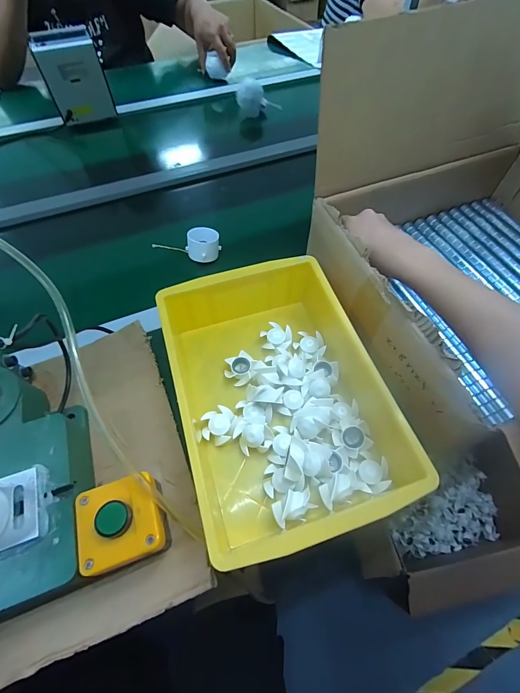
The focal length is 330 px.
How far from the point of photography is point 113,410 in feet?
1.311

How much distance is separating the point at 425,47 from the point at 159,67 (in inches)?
52.89

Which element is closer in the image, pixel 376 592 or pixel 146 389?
pixel 146 389

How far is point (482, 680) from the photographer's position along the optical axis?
32.79 inches

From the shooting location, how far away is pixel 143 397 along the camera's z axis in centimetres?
40.6

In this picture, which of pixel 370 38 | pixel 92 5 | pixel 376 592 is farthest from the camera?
pixel 92 5

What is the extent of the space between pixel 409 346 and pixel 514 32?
38.1 centimetres

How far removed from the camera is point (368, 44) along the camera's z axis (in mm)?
337

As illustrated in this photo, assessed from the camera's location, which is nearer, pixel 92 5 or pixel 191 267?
pixel 191 267

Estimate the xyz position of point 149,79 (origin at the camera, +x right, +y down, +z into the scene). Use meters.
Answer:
(-0.439, -1.056, 1.302)

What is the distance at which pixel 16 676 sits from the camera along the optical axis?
0.282 meters

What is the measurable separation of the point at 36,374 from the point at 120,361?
0.114m

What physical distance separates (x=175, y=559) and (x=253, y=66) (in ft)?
4.443

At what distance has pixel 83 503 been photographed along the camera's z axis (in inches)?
11.86

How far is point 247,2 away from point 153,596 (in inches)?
87.90

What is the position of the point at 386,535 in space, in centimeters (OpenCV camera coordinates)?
(28.8, 43.1, 75.2)

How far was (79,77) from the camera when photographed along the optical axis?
0.760 meters

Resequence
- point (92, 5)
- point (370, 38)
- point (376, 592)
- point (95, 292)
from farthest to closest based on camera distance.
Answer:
point (92, 5) > point (376, 592) > point (95, 292) > point (370, 38)

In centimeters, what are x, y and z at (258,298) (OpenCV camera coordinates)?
(-0.2, -6.5, 44.3)

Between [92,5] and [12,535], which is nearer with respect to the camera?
[12,535]

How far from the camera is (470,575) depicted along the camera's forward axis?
0.724 meters

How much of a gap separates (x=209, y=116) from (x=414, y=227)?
2.928 ft

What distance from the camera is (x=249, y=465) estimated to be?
368mm
